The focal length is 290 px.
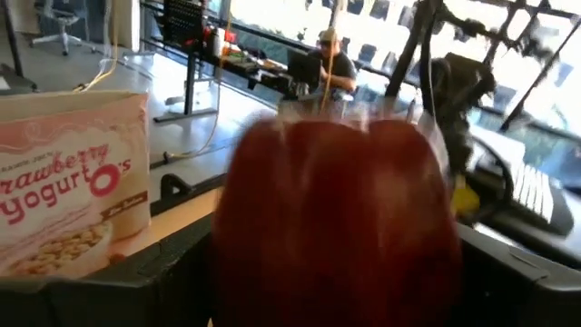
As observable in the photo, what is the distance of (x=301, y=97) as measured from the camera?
2.110 metres

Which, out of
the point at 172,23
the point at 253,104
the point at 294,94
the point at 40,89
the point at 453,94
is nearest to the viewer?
the point at 453,94

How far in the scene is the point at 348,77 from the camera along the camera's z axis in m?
2.656

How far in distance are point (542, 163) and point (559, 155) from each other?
14.3 cm

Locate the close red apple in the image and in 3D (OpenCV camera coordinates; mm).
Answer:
[336, 226], at (10, 15, 71)

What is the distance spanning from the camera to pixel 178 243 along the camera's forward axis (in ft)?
0.245

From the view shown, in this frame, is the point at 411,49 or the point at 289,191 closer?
the point at 289,191

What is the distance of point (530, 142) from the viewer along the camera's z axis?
109.87 inches

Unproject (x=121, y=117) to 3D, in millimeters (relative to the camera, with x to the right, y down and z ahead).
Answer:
(-199, -57, 338)

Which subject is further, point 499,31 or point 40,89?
point 40,89

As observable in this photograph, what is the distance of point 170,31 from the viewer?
2.404 m

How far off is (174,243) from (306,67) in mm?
2412

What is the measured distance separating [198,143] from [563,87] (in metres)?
3.335

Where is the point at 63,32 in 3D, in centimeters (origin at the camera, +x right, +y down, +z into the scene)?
(-306.4, -178.7, 386.8)

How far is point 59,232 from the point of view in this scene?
12.75 inches

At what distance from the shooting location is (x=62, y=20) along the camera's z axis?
378.5cm

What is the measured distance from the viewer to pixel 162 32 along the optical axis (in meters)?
2.451

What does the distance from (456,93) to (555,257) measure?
0.687 metres
